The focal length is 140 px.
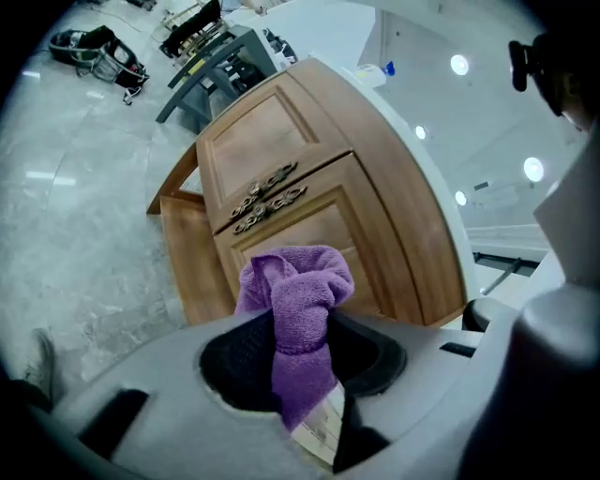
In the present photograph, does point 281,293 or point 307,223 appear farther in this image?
point 307,223

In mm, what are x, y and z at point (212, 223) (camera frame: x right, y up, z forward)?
(-171, 25, 252)

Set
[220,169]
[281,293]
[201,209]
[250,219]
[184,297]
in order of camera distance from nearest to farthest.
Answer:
[281,293] → [250,219] → [220,169] → [184,297] → [201,209]

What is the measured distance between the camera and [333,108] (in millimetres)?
181

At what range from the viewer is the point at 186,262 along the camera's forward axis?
0.399m

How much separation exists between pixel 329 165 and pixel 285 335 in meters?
0.202

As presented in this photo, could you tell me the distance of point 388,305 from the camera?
0.163 metres

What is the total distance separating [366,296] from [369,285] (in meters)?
0.017

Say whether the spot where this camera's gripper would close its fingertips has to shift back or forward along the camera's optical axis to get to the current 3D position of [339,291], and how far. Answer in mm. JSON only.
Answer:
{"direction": "back", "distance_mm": 23}

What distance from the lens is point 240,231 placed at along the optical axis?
22.9 cm

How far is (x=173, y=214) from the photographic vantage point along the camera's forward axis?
414mm

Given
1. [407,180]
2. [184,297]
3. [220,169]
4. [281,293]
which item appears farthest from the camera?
[184,297]

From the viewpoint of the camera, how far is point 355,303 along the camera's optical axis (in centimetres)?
18.2

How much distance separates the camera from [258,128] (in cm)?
23.2

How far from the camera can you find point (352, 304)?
0.602 ft

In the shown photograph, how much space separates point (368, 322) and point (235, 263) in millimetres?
228

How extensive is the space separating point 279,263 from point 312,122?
0.749 ft

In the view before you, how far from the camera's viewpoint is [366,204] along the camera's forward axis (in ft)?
0.568

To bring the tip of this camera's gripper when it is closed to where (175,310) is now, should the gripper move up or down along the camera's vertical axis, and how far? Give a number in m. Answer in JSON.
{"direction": "down", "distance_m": 0.220}

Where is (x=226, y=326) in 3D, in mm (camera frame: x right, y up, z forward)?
(-38, -47, 61)

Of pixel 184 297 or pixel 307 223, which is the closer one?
pixel 307 223

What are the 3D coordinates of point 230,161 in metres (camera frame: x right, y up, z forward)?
(-0.141, 0.152, 0.251)

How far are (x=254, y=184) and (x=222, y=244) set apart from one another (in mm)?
128

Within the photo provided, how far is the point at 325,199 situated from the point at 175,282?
0.486 metres

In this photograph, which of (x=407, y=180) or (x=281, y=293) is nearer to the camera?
(x=281, y=293)

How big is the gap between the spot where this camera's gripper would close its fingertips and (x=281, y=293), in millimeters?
37

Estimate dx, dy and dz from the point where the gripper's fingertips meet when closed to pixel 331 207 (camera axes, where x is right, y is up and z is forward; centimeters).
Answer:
(3.6, 9.4, 8.4)
